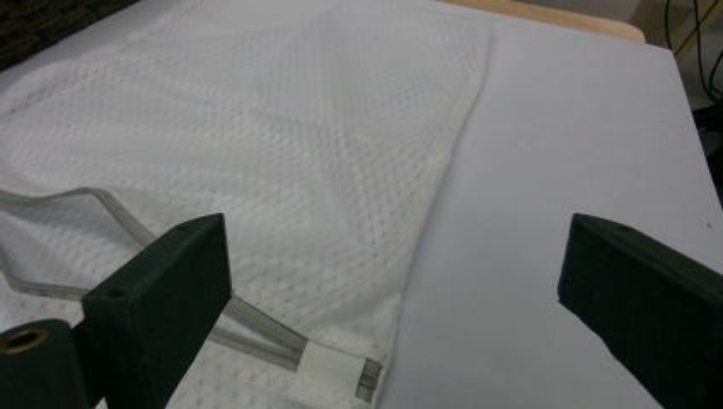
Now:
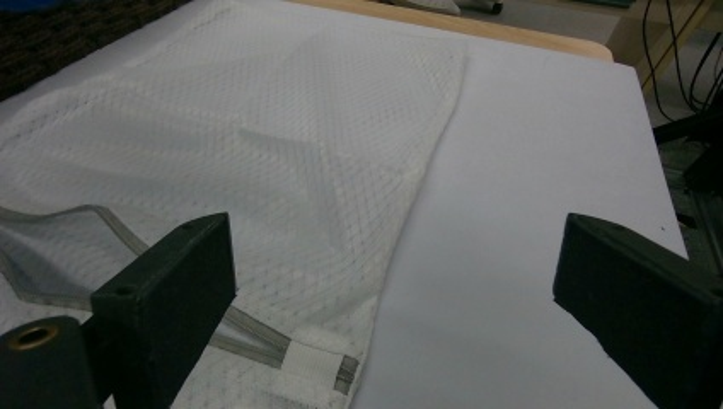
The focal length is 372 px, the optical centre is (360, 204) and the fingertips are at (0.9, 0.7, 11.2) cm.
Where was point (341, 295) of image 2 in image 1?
[363, 292]
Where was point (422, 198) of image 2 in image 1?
[447, 187]
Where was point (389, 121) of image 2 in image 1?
[410, 103]
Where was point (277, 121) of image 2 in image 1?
[290, 101]
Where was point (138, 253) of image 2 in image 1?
[141, 241]
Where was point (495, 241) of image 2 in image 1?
[525, 235]
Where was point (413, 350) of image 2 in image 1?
[440, 354]
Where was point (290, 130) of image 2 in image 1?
[305, 110]
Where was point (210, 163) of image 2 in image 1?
[218, 145]
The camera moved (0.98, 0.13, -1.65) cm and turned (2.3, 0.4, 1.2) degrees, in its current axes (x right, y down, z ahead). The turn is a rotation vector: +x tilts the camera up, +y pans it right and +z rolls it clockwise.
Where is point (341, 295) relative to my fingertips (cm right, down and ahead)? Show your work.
Match in image 1: (363, 292)
Lens distortion: small
Without the rotation = (363, 292) rotated by (-2.3, -0.4, -1.2) degrees = (362, 308)
Parallax in x = 362 - 341 = 21 px
Pixels from centre = 362 - 360 = 2 px
Depth = (focal length × move right - pixels from centre × move ahead) / parallax = (372 × 0.98 - 2 × (-1.65)) / 21 = (364.56 - (-3.3)) / 21 = 367.86 / 21 = 17.5 cm
Right of the camera = (x - centre x) × depth / focal length = (341 - 360) × 17.5 / 372 = -0.9 cm
Down from the camera = (y - centre y) × depth / focal length = (295 - 204) × 17.5 / 372 = 4.3 cm
From the fingertips = (right, down, depth) - fingertips = (-0.9, 4.3, 17.5) - (0.9, 0.7, 11.2) = (-1.8, 3.6, 6.3) cm
Between the fingers? no
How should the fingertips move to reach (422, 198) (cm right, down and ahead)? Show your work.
Match in image 1: (447, 187)
Lens distortion: small
Without the rotation = (447, 187) rotated by (-2.3, -0.4, -1.2) degrees = (444, 200)
Parallax in x = 444 - 422 = 22 px
Pixels from centre = 444 - 360 = 84 px
Depth = (focal length × move right - pixels from centre × move ahead) / parallax = (372 × 0.98 - 84 × (-1.65)) / 22 = (364.56 - (-138.6)) / 22 = 503.16 / 22 = 22.9 cm
Right of the camera = (x - centre x) × depth / focal length = (422 - 360) × 22.9 / 372 = 3.8 cm
Down from the camera = (y - centre y) × depth / focal length = (198 - 204) × 22.9 / 372 = -0.4 cm
From the fingertips = (right, down, depth) - fingertips = (3.8, -0.4, 22.9) - (0.9, 0.7, 11.2) = (2.9, -1.1, 11.7) cm
Between the fingers? no
